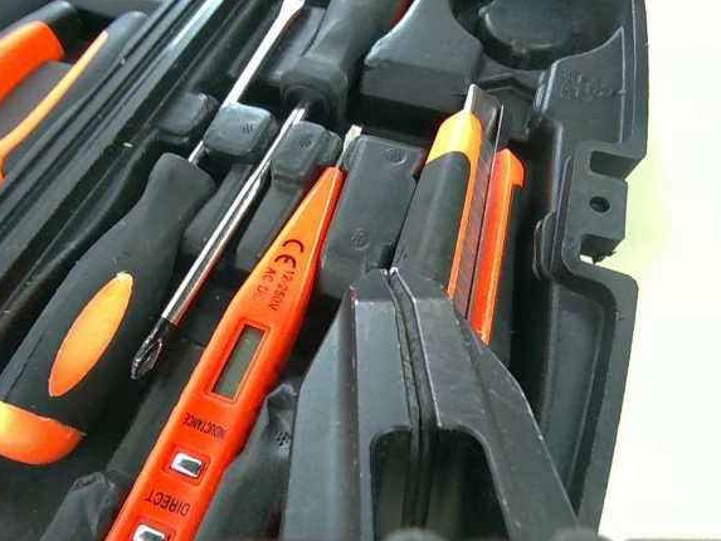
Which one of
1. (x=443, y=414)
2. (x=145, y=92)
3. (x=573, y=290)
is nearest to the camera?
(x=443, y=414)

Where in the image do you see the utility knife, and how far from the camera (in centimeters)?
(477,217), 12.8 centimeters

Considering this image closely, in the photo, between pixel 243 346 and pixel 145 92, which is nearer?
pixel 243 346

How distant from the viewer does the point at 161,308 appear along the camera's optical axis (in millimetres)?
129

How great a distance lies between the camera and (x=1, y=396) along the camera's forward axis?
0.11 meters

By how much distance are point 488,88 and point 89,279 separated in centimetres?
13.2

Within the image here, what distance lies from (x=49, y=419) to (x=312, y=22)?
0.16 m

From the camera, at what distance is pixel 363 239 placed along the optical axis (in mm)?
126

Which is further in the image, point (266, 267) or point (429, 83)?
point (429, 83)

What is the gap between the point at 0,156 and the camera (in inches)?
5.52

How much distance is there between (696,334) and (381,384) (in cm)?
11.8

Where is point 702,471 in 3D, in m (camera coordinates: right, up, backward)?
(0.083, -0.049, -0.122)

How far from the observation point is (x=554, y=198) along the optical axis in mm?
132

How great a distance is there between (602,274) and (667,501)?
2.25 inches

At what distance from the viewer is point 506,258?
13.0 centimetres

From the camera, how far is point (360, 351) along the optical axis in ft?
0.22

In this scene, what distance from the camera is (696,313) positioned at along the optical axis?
141 millimetres

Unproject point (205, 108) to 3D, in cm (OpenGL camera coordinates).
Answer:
(-4.9, 5.1, -15.5)
